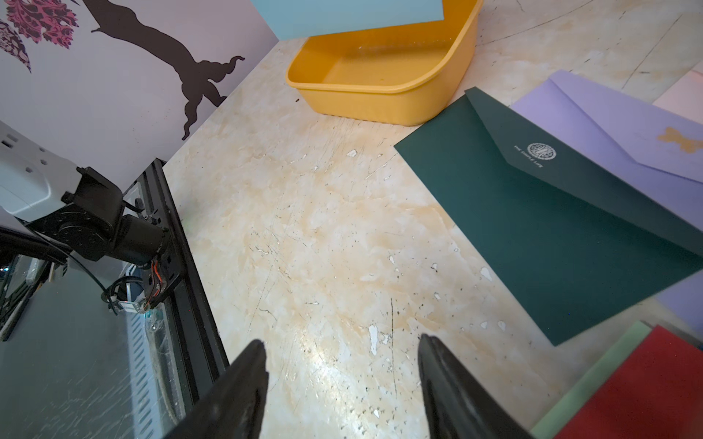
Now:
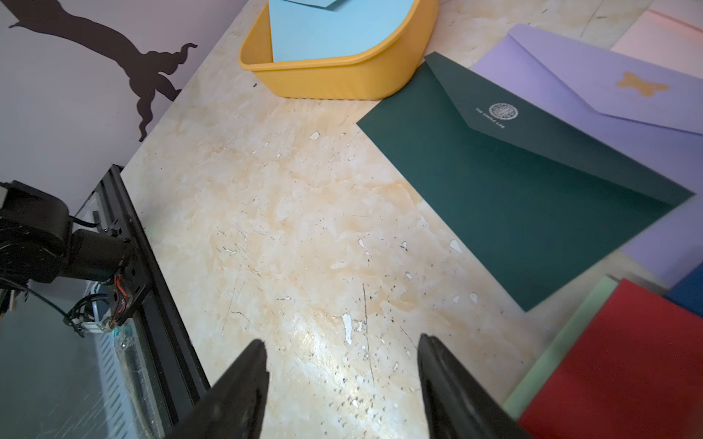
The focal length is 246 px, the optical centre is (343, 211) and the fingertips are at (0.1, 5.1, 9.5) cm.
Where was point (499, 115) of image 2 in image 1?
[537, 154]
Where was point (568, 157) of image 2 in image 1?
[605, 203]
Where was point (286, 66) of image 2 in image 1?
[329, 88]
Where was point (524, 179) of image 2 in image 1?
[559, 218]
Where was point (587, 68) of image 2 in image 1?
[628, 119]
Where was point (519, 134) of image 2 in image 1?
[557, 175]
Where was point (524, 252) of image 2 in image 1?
[555, 287]
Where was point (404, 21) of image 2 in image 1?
[445, 59]
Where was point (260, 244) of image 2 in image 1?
[292, 248]
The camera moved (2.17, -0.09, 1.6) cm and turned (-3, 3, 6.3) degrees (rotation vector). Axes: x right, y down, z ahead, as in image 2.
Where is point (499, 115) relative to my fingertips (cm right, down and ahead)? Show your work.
Match in image 1: (537, 154)
Lens distortion: small
Corrected for the turn = (537, 154) rotated by (3, -3, -6.3) degrees = (512, 123)
Disparity in x = 512 − 499 = 13 px
Pixels from centre = 512 − 343 = 169 px
Depth = (focal length × move right − pixels from centre × move ahead) / disparity = (246 × 2.17 − 169 × 1.6) / 13 = (533.82 − 270.4) / 13 = 263.42 / 13 = 20.3 cm
Right of the camera ≈ 12.9 cm
Down from the camera ≈ -7.4 cm
From the fingertips = (right, down, depth) − fingertips = (12.9, -7.4, 20.3) − (0.1, 5.1, 9.5) = (12.8, -12.5, 10.8) cm
Would the fingertips close on that exact spot? no
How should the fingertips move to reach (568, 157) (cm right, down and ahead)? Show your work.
Match in image 1: (605, 203)
Lens distortion: small
Corrected for the turn = (605, 203) rotated by (3, -3, -6.3) degrees = (577, 164)
Disparity in x = 577 − 568 = 9 px, too small to triangulate
Depth by eye ≈ 16.9 cm
Right of the camera ≈ 15.5 cm
Down from the camera ≈ -3.4 cm
From the fingertips = (right, down, depth) − fingertips = (15.5, -3.4, 16.9) − (0.1, 5.1, 9.5) = (15.4, -8.5, 7.4) cm
Would the fingertips close on that exact spot? no
